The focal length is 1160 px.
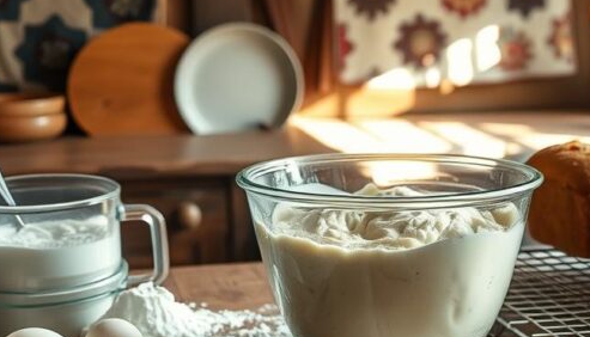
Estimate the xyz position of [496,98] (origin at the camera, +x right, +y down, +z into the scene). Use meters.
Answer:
(0.57, -0.20, 3.28)

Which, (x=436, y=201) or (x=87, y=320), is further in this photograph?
(x=87, y=320)

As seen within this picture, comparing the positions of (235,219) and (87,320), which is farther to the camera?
(235,219)

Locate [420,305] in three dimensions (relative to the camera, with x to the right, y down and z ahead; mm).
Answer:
(119, 129, 1085)

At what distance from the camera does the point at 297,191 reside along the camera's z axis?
1136 millimetres

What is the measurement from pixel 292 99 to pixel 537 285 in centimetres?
168

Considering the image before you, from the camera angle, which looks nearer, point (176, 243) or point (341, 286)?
point (341, 286)

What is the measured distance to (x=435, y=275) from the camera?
1.08 metres

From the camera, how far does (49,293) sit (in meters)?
1.26

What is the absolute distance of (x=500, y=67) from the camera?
3.21m

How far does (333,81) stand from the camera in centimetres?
315

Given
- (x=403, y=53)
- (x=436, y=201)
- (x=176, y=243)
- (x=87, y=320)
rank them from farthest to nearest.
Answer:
(x=403, y=53), (x=176, y=243), (x=87, y=320), (x=436, y=201)

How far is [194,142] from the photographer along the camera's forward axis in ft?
9.33

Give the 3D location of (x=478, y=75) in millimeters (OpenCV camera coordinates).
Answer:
(511, -260, 3208)

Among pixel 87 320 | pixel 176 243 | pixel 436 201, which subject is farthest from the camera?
pixel 176 243

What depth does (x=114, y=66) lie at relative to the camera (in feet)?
9.70

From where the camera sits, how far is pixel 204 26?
3.03 m

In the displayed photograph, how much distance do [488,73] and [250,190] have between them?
2169 millimetres

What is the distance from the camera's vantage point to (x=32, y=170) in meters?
2.53

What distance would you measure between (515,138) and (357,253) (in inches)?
72.2

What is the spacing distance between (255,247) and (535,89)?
3.62 feet

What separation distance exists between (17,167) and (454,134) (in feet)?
3.49

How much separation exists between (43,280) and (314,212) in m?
0.32
